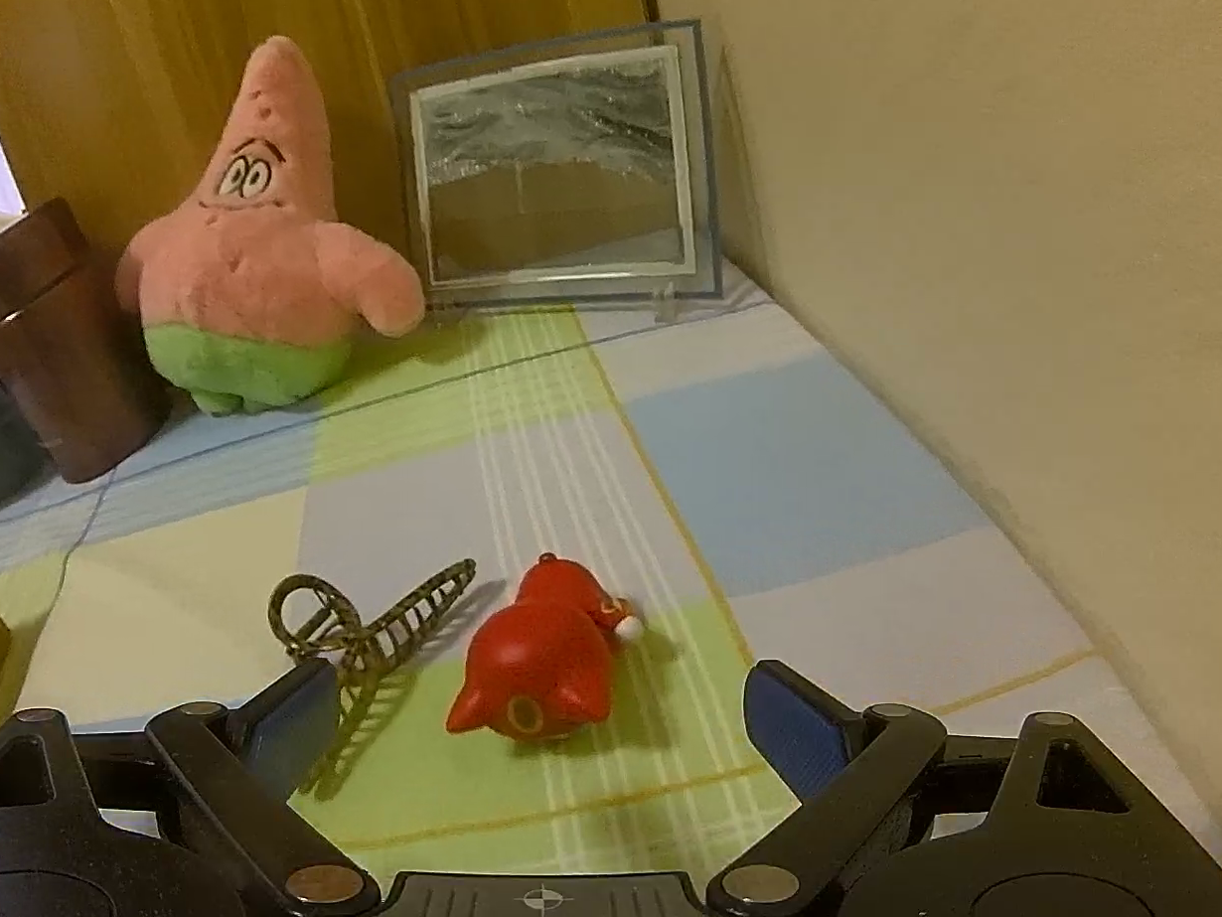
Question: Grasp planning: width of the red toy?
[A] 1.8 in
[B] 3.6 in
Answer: [A]

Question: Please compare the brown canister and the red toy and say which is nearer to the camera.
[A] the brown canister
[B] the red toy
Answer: [B]

